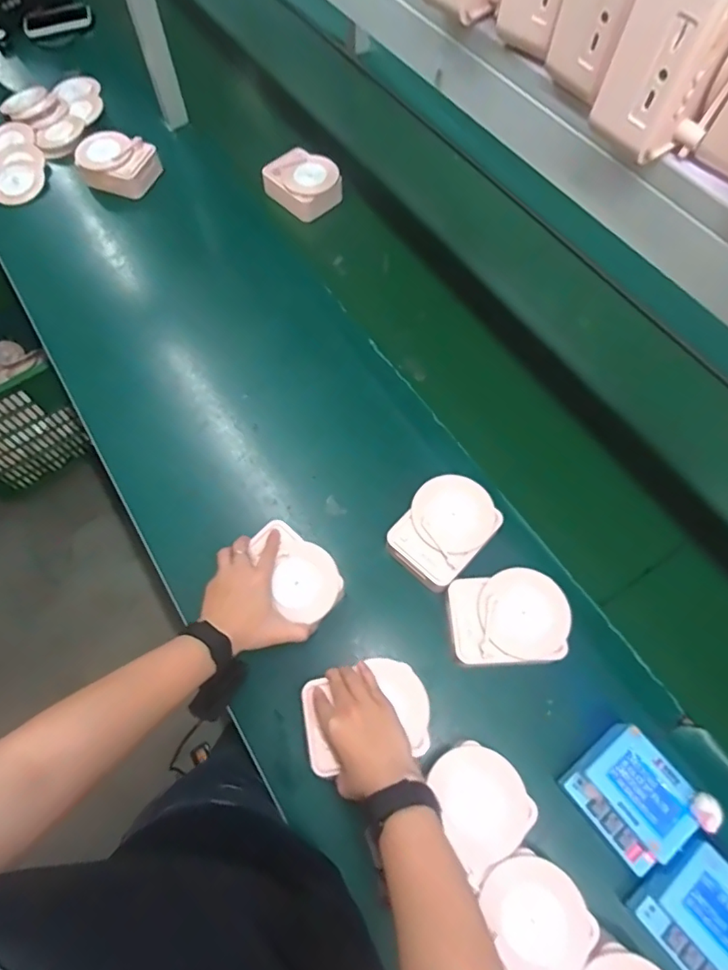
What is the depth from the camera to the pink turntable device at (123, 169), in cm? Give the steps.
Opposite edges: (74, 165), (161, 165)
Real size across the view ≈ 15.9 cm
Size in the image = 161 - 74 = 87 px
Focal length ≈ 520 px
Depth = focal length * real size / size in the image = 520 * 15.9 / 87 = 95.0 cm
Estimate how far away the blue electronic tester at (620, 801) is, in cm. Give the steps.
Opposite edges: (589, 748), (680, 849)
Real size across the view ≈ 14.2 cm
Size in the image = sqrt((680 - 589)^2 + (849 - 748)^2) = 136 px
Depth = focal length * real size / size in the image = 520 * 14.2 / 136 = 54.3 cm
